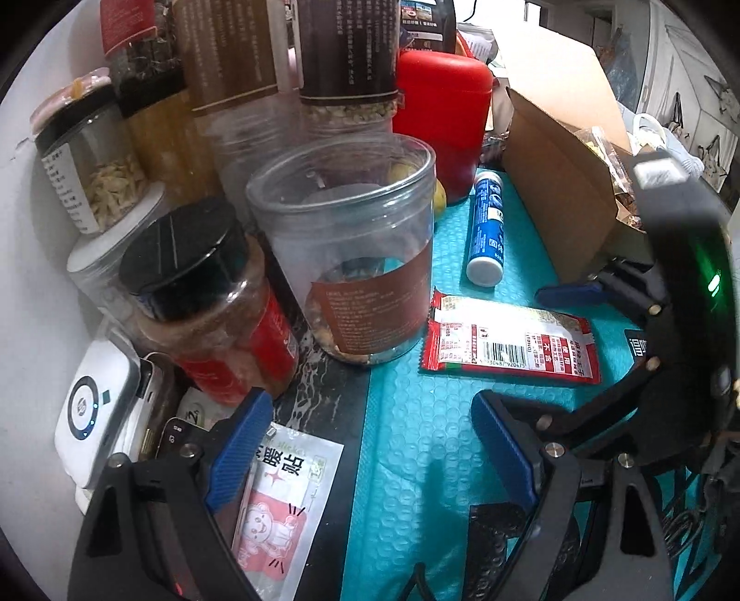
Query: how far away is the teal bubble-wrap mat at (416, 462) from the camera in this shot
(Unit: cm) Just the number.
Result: 13.7
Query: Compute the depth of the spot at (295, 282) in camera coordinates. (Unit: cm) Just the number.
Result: 12.6
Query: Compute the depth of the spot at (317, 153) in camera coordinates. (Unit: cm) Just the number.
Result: 13.4
